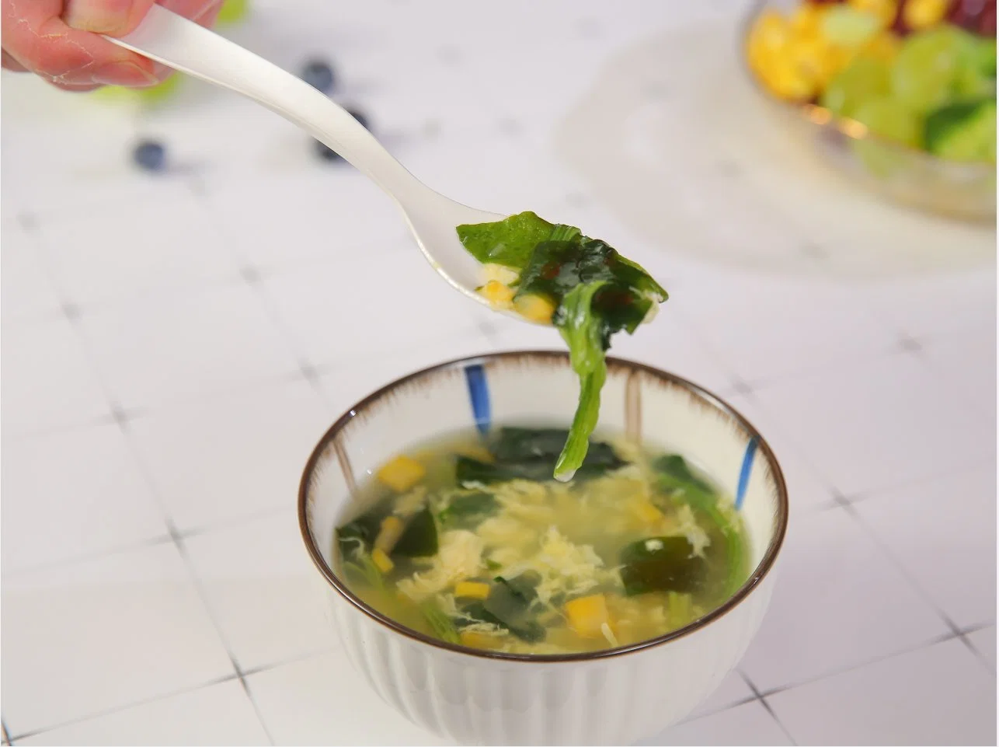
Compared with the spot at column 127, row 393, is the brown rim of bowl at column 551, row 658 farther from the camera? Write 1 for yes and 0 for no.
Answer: 0
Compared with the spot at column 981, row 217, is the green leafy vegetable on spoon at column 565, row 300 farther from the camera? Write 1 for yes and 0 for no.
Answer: 0
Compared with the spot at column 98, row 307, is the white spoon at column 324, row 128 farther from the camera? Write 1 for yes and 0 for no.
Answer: 0
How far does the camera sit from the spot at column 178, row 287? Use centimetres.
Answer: approximately 63.5 cm
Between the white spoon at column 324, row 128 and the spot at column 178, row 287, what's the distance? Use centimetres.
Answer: approximately 18.8 cm
